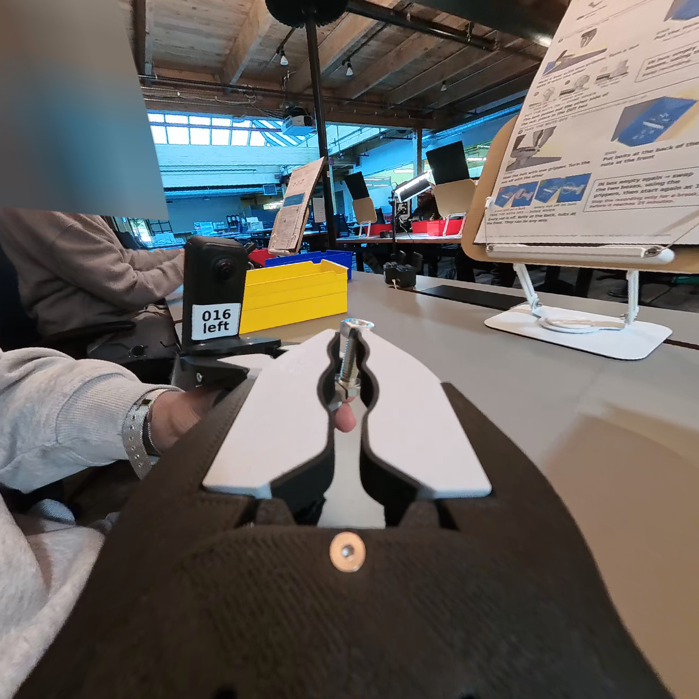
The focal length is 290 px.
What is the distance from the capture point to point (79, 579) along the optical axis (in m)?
0.211

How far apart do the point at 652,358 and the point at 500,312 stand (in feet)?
0.821

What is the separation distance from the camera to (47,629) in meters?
0.176

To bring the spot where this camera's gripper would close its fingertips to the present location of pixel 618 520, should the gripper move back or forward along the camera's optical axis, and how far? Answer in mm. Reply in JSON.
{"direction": "forward", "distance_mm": 56}

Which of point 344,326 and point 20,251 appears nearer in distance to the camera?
point 344,326

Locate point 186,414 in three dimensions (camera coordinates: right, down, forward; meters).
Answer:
(-0.124, 0.049, 0.223)

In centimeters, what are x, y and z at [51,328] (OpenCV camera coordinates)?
(-77.9, -5.4, 76.5)

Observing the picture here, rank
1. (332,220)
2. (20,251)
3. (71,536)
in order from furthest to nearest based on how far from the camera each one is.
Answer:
1. (332,220)
2. (20,251)
3. (71,536)

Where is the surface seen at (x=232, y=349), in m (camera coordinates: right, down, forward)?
(-0.087, 0.000, 0.216)

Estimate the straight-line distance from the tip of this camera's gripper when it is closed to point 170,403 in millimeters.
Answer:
184

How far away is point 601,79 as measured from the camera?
1.291ft

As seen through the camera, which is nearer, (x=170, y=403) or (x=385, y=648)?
(x=385, y=648)

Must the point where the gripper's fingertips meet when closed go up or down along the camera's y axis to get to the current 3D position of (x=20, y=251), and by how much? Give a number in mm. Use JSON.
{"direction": "up", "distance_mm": 200}

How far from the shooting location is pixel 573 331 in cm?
47.0

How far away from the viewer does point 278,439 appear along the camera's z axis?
7.6cm

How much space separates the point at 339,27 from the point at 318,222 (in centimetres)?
264.2

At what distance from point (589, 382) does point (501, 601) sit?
1.330 feet

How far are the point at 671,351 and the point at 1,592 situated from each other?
2.329 feet

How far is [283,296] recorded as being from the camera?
0.604 metres

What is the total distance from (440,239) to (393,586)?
2.322 metres

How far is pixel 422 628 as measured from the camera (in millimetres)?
42

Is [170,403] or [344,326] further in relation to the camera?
[170,403]

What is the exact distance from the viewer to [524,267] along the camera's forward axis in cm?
49.8

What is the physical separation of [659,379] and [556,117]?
38.8 cm

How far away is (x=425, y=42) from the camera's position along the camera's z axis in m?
4.401

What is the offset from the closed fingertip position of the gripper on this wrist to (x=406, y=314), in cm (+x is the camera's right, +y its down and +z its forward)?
(12.8, -7.2, 51.1)

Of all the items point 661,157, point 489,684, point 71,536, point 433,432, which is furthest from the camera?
point 661,157
